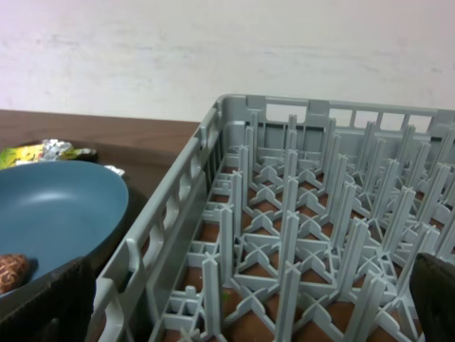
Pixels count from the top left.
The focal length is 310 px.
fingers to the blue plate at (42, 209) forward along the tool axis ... 0.232 meters
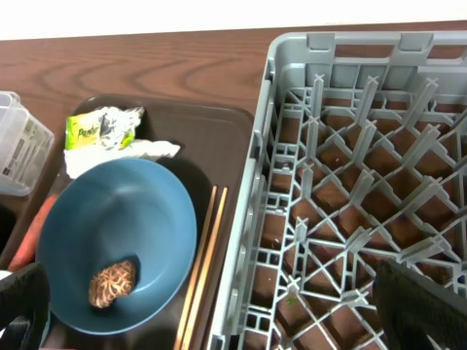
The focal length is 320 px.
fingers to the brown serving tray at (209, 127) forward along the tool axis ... 0.363 meters
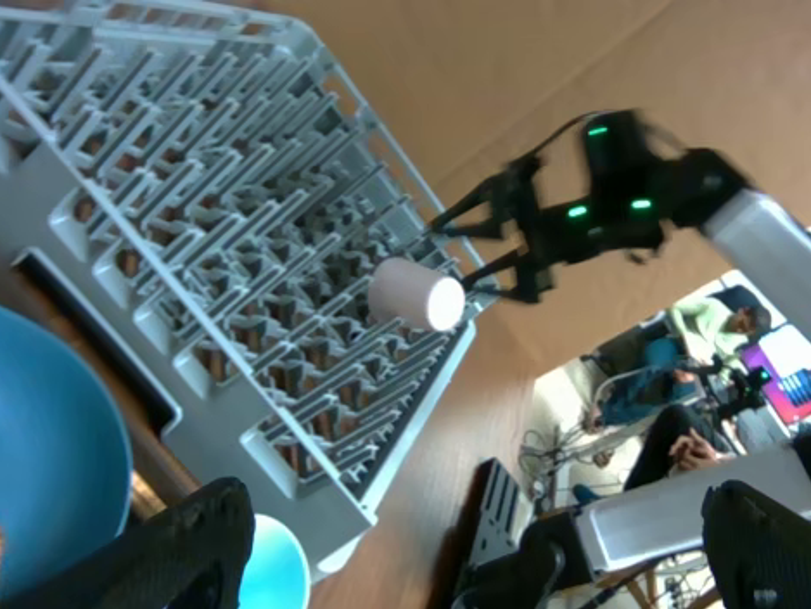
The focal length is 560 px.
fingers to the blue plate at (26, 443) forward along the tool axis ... 0.189 meters
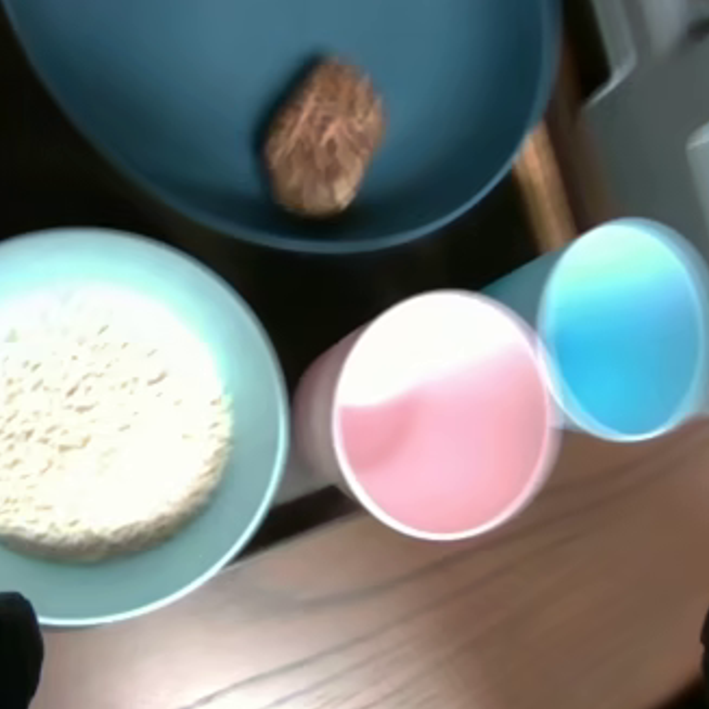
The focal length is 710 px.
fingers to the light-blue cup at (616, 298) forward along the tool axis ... 0.216 meters
